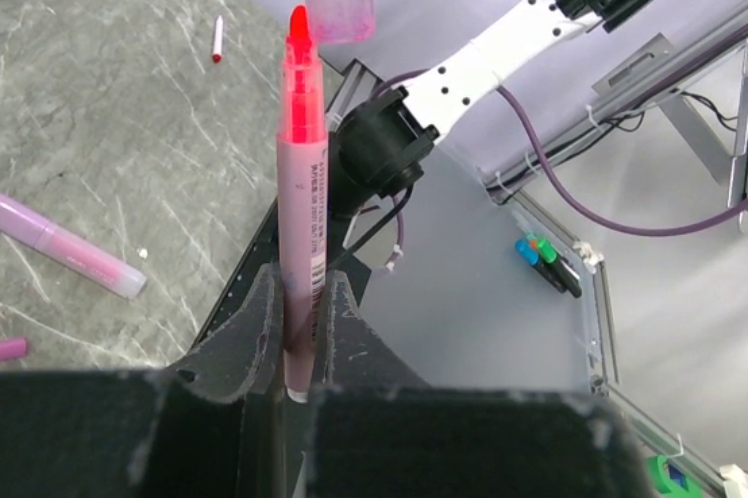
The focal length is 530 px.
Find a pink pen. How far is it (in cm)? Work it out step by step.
Pixel: (303, 139)
Endpoints: (278, 203), (326, 203)
Size in the image = 326 − 278 = 48 px
Real size ≈ 1.0 cm
Distance = focal length × real size ÷ size in the image = 530 × 1.0 ÷ 48 = 11.0 cm
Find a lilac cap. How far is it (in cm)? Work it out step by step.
Pixel: (6, 215)
Endpoints: (8, 234), (24, 205)
Size in the image = √((24 − 8)² + (234 − 205)²) = 33 px
Real size ≈ 2.3 cm
Distance = focal length × real size ÷ size in the image = 530 × 2.3 ÷ 33 = 36.9 cm
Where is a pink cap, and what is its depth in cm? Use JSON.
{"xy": [15, 348], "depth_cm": 33.1}
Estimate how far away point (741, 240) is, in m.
0.91
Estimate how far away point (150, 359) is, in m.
0.39
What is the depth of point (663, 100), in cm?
68.3
